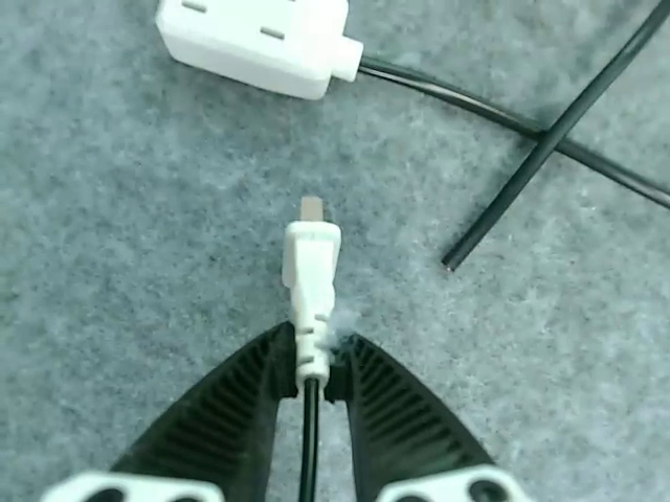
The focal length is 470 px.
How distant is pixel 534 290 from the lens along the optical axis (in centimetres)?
15.1

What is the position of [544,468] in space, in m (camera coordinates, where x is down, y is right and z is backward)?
(0.067, 0.061, -0.147)

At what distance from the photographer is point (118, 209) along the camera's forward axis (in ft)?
0.456

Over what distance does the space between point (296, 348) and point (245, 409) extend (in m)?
0.026

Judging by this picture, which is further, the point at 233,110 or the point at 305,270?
the point at 233,110

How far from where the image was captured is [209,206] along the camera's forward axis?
142mm

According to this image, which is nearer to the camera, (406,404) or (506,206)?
(406,404)

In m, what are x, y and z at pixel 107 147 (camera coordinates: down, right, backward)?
(-0.031, -0.071, -0.140)

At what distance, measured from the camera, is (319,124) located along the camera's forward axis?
0.486 feet

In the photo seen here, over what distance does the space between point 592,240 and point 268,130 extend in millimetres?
110

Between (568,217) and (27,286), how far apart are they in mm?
166

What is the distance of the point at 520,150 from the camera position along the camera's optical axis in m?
0.154

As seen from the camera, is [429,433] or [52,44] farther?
[52,44]

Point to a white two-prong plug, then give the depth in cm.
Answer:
(312, 267), 12.2 cm

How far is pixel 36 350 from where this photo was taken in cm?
13.3

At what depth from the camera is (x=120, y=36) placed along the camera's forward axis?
0.470 feet

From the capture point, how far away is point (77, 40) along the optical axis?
0.142 m

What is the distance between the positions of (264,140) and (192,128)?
2.2 centimetres
